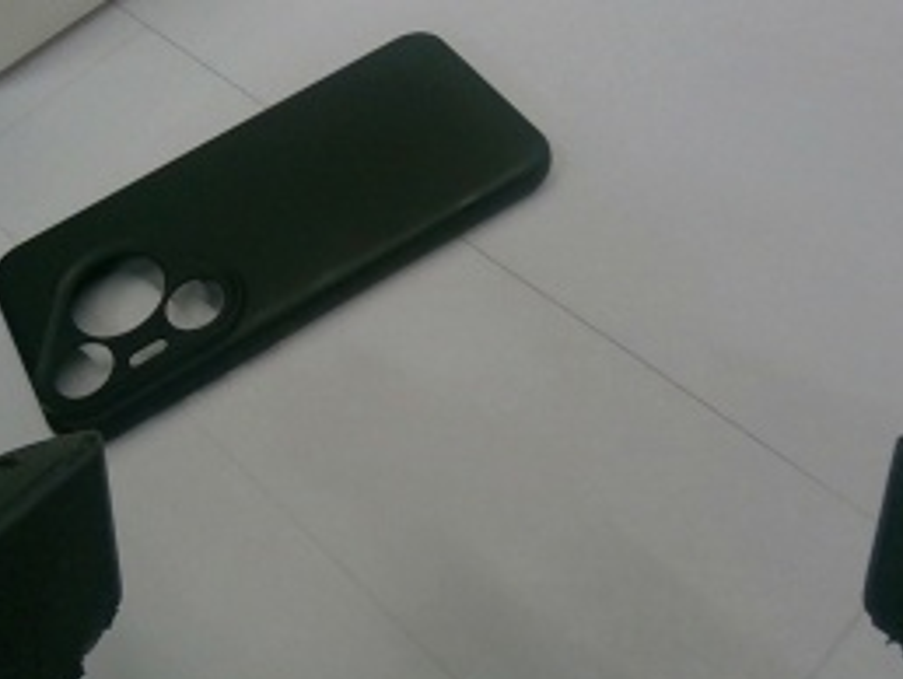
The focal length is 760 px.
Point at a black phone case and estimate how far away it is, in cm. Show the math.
Location: (397, 152)
Edge pixels: (24, 363), (502, 98)
Size in the image = √((502 - 24)² + (363 - 98)²) = 547 px
Physical size ≈ 16.2 cm
Depth = focal length · physical size / size in the image = 760 · 16.2 / 547 = 22.5 cm
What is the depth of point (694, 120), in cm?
23.4
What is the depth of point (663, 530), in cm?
18.2
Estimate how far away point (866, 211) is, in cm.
21.2
